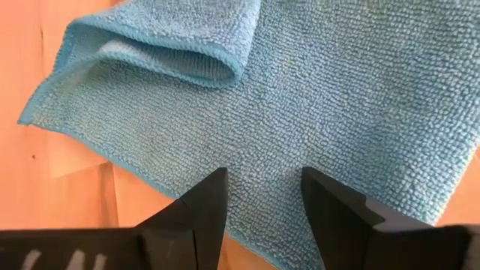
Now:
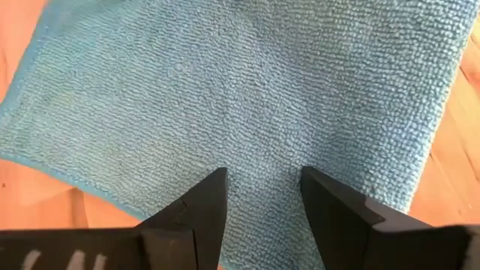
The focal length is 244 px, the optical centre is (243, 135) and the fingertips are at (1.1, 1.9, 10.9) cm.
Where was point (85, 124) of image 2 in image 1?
[120, 100]
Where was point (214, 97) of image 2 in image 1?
[252, 83]
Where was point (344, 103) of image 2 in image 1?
[389, 97]
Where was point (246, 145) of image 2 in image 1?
[279, 131]
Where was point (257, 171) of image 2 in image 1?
[288, 158]
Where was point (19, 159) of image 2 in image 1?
[64, 130]
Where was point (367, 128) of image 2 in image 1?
[411, 124]
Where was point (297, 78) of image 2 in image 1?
[340, 71]
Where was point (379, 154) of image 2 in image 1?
[422, 151]
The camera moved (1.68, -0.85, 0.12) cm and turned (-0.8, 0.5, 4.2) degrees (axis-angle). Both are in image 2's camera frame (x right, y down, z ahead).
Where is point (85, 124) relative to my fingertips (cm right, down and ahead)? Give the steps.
Match in image 1: (120, 100)
Lens distortion: small
Corrected for the turn = (120, 100) rotated by (0.8, -0.5, -4.2) degrees = (115, 106)
Parallax in x = 115 - 85 = 30 px
Pixels from centre = 115 - 243 = -128 px
Depth = (focal length * move right - pixels from centre * move ahead) / parallax = (244 * 1.68 - (-128) * 0.12) / 30 = (409.92 - (-15.36)) / 30 = 425.28 / 30 = 14.2 cm
Right of the camera = (x - centre x) * depth / focal length = (85 - 243) * 14.2 / 244 = -9.2 cm
Down from the camera = (y - centre y) * depth / focal length = (124 - 135) * 14.2 / 244 = -0.6 cm
Offset = (right, down, depth) - fingertips = (-9.2, -0.6, 14.2) - (1.1, 1.9, 10.9) = (-10.3, -2.5, 3.3) cm
Is that point where the fingertips would close? no
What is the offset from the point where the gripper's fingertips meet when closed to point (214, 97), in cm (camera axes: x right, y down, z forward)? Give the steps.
Match in image 1: (252, 83)
Lens distortion: small
Corrected for the turn = (252, 83) rotated by (0.8, -0.5, -4.2) degrees = (246, 79)
Parallax in x = 246 - 214 = 32 px
Pixels from centre = 246 - 243 = 3 px
Depth = (focal length * move right - pixels from centre * move ahead) / parallax = (244 * 1.68 - 3 * 0.12) / 32 = (409.92 - 0.36) / 32 = 409.56 / 32 = 12.8 cm
Right of the camera = (x - centre x) * depth / focal length = (214 - 243) * 12.8 / 244 = -1.5 cm
Down from the camera = (y - centre y) * depth / focal length = (97 - 135) * 12.8 / 244 = -2.0 cm
Offset = (right, down, depth) - fingertips = (-1.5, -2.0, 12.8) - (1.1, 1.9, 10.9) = (-2.6, -3.9, 1.9) cm
Is that point where the fingertips would close? no
